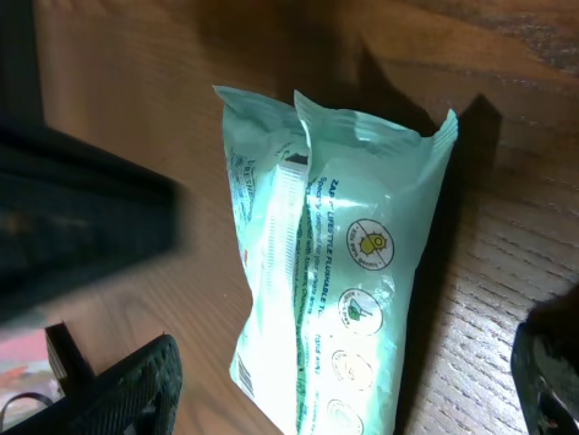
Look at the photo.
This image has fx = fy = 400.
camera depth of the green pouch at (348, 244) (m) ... 0.098
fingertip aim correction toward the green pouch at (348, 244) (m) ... right by 0.003, then up by 0.025
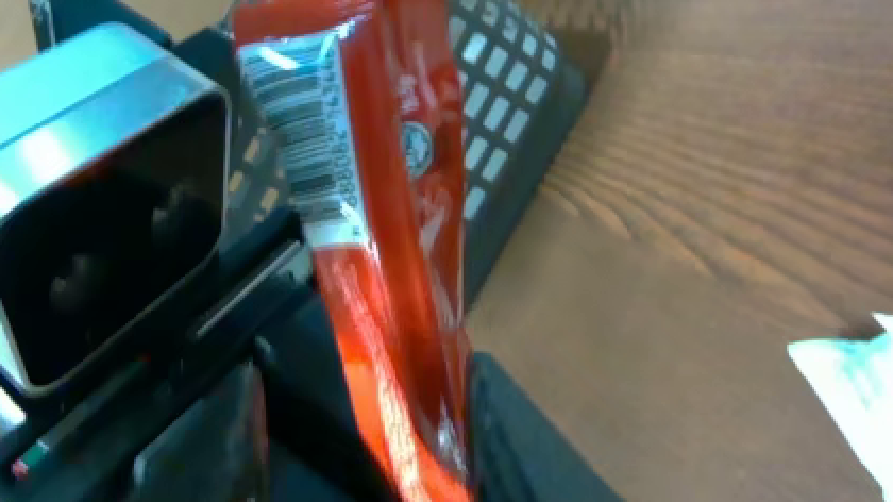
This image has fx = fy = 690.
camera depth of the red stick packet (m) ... 0.069
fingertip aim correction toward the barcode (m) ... left by 0.006, then up by 0.050
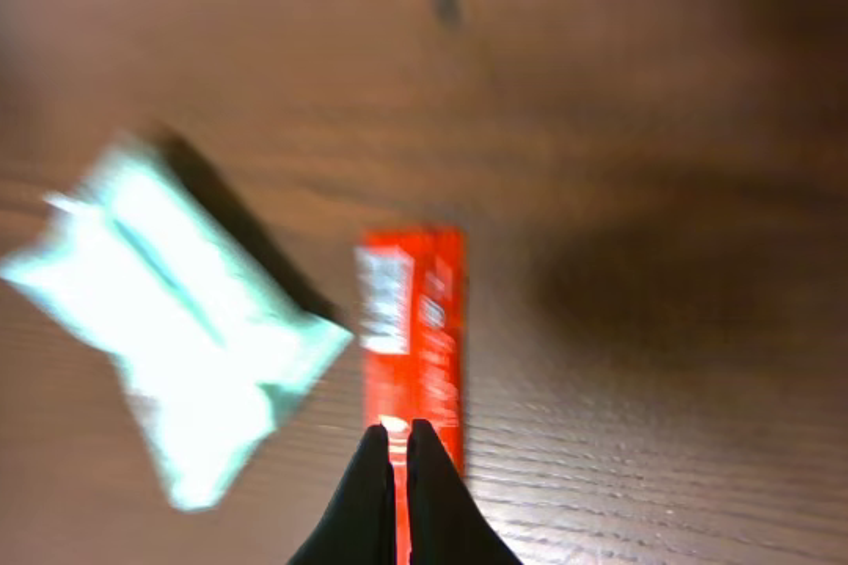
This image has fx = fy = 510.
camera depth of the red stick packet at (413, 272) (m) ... 0.176
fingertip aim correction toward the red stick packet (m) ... right by 0.008, then up by 0.001
